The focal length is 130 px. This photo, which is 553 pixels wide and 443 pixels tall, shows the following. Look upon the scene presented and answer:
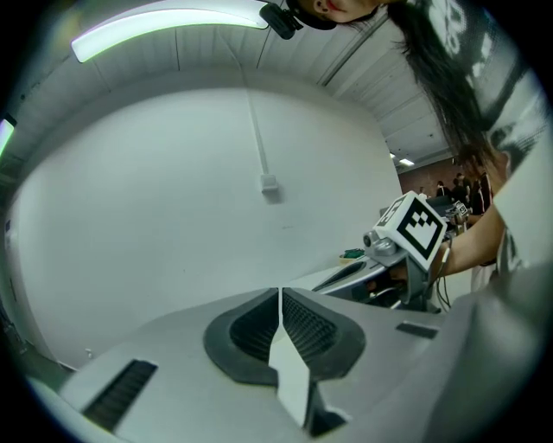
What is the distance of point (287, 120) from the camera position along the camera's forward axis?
33.12 inches

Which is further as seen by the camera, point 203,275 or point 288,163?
point 288,163

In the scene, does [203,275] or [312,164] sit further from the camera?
[312,164]

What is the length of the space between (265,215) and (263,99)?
0.913 meters

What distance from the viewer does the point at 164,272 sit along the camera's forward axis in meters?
0.508

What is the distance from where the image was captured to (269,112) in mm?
798

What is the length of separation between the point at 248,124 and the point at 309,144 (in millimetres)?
464

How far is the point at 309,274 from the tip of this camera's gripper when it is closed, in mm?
736

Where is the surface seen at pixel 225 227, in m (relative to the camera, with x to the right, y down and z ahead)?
(-0.270, 0.037, 0.639)

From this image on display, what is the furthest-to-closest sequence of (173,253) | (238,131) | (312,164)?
(312,164) > (238,131) > (173,253)

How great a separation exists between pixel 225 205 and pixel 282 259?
43.0cm

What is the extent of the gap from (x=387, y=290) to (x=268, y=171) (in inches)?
29.89

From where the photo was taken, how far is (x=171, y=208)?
55.4 centimetres

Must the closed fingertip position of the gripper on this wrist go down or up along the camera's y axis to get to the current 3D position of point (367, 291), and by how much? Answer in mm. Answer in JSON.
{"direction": "down", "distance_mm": 22}

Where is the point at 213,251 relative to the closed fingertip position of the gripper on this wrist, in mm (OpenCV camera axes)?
(-330, 101, 499)

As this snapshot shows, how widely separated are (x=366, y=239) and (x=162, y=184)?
0.855 m

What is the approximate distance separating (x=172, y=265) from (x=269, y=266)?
19.99 inches

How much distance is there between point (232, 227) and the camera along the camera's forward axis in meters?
0.651

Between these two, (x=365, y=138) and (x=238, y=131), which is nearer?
(x=238, y=131)

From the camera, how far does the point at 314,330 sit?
6.3cm

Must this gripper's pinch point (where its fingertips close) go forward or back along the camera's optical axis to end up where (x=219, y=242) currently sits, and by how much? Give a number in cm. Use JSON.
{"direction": "forward", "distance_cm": 51.4}

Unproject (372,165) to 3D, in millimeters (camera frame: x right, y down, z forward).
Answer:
(1047, -608, 1191)

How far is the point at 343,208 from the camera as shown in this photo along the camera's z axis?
937mm

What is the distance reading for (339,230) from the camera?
0.899m

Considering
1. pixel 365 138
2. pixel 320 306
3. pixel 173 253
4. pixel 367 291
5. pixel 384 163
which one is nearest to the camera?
pixel 320 306

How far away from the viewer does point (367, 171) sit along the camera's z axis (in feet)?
3.701

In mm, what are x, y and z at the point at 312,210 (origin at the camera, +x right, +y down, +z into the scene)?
(224, -66, 830)
